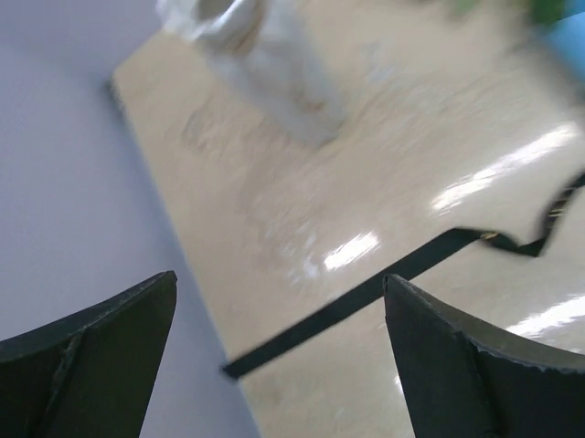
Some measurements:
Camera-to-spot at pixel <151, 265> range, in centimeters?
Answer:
~48.1 centimetres.
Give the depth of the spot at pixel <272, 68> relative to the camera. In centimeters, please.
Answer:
~27.7 centimetres.
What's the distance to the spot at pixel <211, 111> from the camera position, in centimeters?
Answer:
~50.7 centimetres.
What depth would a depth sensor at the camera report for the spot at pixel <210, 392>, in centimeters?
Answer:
~44.6 centimetres.
